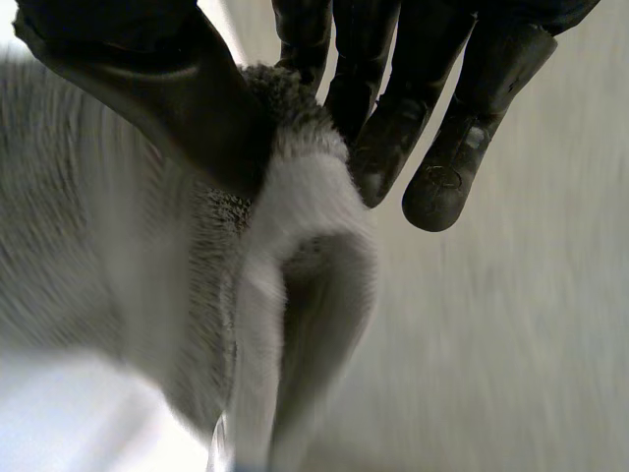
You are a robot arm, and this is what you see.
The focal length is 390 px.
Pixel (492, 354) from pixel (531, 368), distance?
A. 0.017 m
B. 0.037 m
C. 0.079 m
C
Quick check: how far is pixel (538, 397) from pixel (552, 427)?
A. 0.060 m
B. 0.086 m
B
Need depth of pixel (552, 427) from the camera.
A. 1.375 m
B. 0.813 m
B
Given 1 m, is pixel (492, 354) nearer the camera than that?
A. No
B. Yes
B
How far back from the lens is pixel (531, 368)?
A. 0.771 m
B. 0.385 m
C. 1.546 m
A
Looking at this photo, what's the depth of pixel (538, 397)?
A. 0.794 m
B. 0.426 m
A
